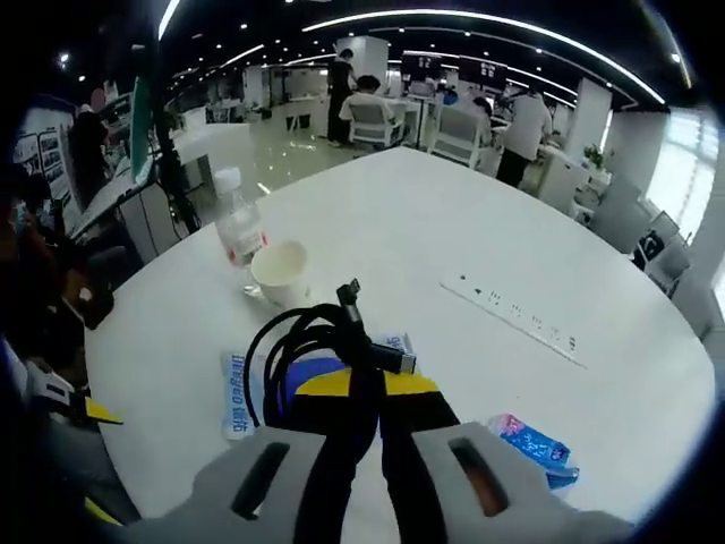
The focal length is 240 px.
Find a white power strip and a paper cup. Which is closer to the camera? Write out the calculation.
White power strip: pixel (487, 297), depth ≈ 33.1 cm
Paper cup: pixel (278, 263), depth ≈ 24.9 cm
Compare the depths: 24.9 < 33.1
Answer: paper cup
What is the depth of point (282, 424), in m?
0.06
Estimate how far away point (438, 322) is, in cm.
29.8
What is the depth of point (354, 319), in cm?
12.3
